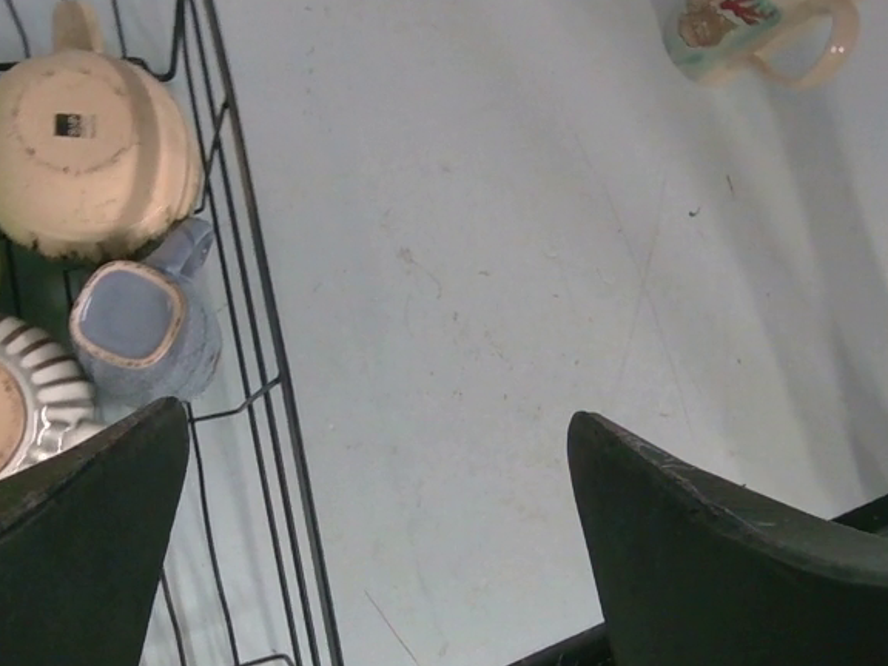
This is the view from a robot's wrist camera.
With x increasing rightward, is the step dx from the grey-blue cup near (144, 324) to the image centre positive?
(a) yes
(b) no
(a)
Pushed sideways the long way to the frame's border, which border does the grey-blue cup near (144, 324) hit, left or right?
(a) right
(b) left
(a)
